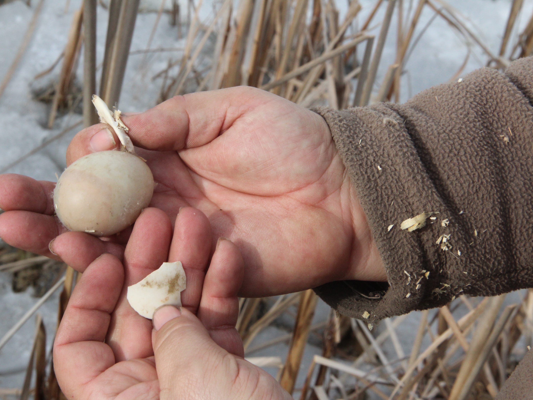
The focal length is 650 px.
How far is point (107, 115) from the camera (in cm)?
33.8
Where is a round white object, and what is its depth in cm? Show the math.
Location: (103, 193)
Edges: (56, 212), (151, 173)
Apparent span = sqrt((151 - 56)^2 + (212 - 173)^2) = 103 px
Actual span ≈ 5.1 cm
Distance = focal length * actual span / apparent span = 650 * 5.1 / 103 = 32.2 cm
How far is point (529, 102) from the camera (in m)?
0.324
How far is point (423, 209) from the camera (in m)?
0.314
